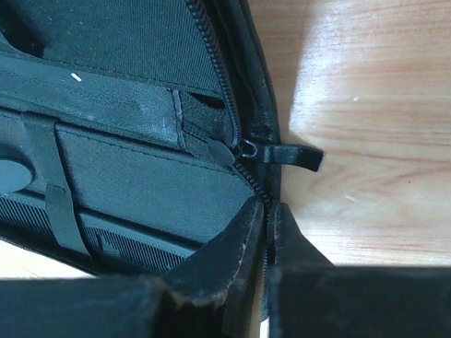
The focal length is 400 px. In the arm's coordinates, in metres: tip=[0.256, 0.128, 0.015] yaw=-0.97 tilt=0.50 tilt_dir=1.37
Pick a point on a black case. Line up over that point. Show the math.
Black case: at (82, 71)
Going straight down, the gripper lands at: (271, 201)
Gap right in the image ≈ -0.069 m
Gap up in the image ≈ 0.047 m
Image right, in the arm's axes = (cos(yaw), sin(yaw)) = (cos(-0.97), sin(-0.97)) = (0.565, -0.825)
Image up, in the arm's axes = (-sin(yaw), cos(yaw)) = (0.825, 0.565)
Move = gap right × image right + gap up × image up = -0.069 × (0.565, -0.825) + 0.047 × (0.825, 0.565) = (0.000, 0.083) m
Goal = tip + move = (0.256, 0.128) + (0.000, 0.083) = (0.256, 0.211) m
Distance to move = √(0.000² + 0.083²) = 0.083 m
Lined up already (within 0.02 m)? 0.083 ≥ 0.02, so no
